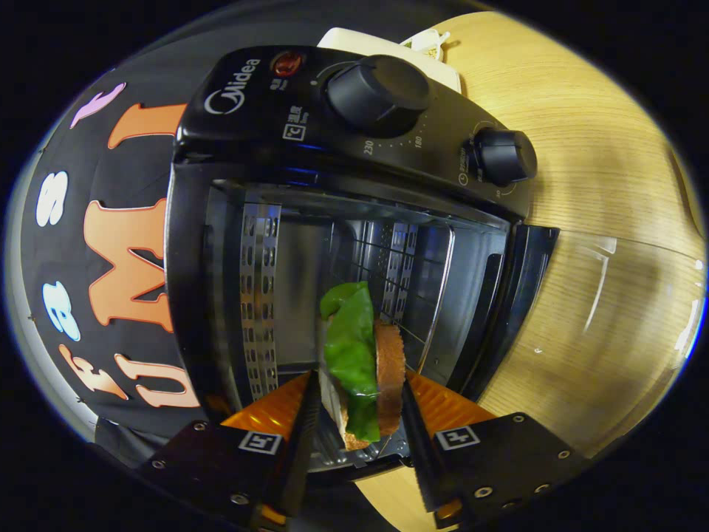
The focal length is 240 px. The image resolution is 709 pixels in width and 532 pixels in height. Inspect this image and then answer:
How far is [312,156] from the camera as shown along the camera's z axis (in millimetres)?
63

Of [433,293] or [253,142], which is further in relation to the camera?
[433,293]

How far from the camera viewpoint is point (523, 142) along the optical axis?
0.07 metres

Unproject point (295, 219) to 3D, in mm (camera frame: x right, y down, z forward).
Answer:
(-67, -62, 268)

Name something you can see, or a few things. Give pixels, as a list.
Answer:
- open toaster oven (346, 222)
- lowered glass door (610, 310)
- sandwich (362, 369)

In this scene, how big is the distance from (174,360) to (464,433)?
0.73 meters

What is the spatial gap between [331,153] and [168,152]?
0.61 m

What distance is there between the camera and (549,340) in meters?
0.11

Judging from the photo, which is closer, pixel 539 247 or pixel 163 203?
pixel 539 247

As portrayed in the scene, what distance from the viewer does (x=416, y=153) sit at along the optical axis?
0.230 feet

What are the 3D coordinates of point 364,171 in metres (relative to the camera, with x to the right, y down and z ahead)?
(0.003, -0.035, 0.073)

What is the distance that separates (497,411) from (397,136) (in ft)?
0.69

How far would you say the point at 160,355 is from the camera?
0.47 meters

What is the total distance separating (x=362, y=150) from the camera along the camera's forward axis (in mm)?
64

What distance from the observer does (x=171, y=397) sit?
498 mm

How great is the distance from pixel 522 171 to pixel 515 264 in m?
0.07

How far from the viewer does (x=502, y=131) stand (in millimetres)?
75

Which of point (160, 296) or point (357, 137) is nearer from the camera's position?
point (357, 137)
